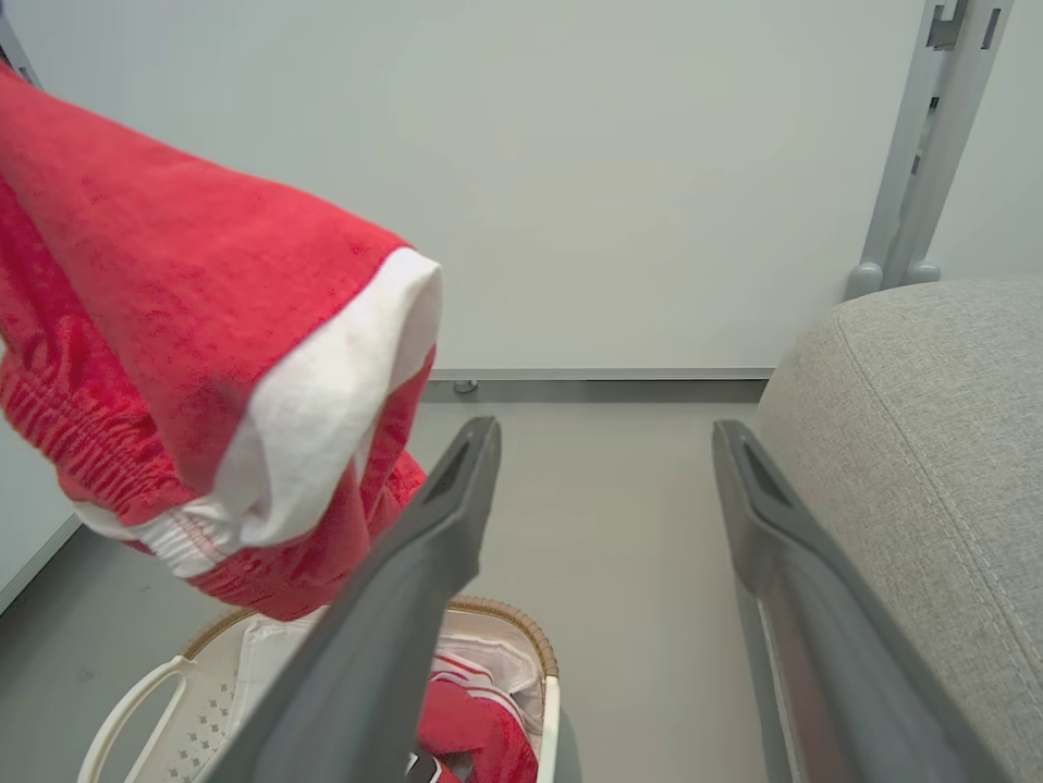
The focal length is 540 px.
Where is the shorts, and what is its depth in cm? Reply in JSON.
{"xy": [161, 283], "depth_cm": 10.8}
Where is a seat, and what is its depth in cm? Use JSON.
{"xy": [1032, 455], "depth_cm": 24.9}
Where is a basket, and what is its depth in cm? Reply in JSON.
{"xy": [511, 636], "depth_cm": 41.5}
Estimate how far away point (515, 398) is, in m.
0.86
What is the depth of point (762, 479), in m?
0.09
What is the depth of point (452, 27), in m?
0.53
